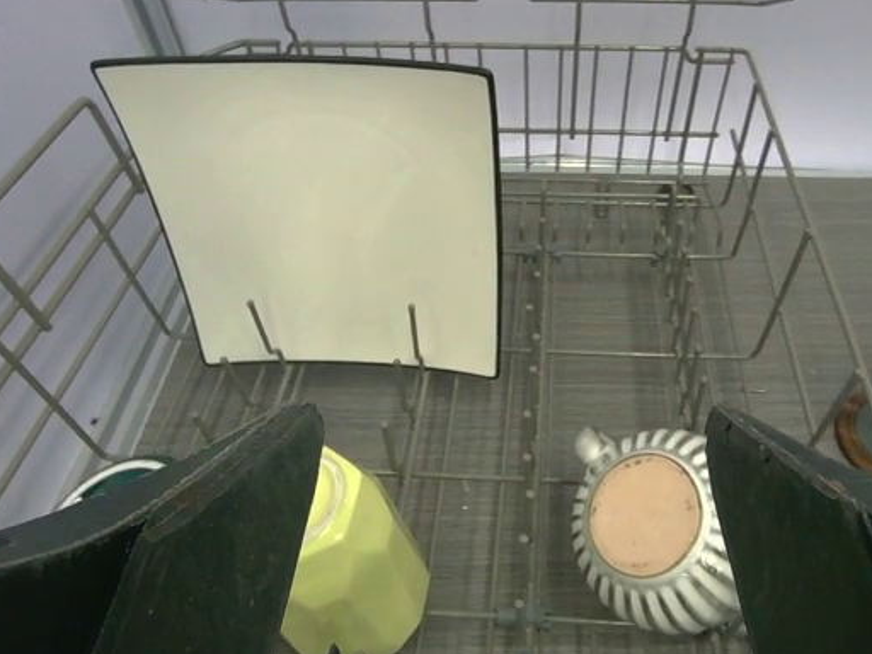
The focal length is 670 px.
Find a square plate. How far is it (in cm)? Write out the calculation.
Location: (324, 189)
Endpoints: (156, 209), (497, 219)
Size in pixels = sqrt((497 - 156)**2 + (219 - 209)**2) = 341 px
Real size ~ 20.8 cm
Distance from the camera = focal length * real size / size in pixels = 670 * 20.8 / 341 = 40.9 cm
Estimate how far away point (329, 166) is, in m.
0.381
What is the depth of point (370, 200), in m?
0.394
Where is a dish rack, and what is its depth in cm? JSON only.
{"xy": [714, 237], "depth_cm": 63.8}
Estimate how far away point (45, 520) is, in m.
0.084
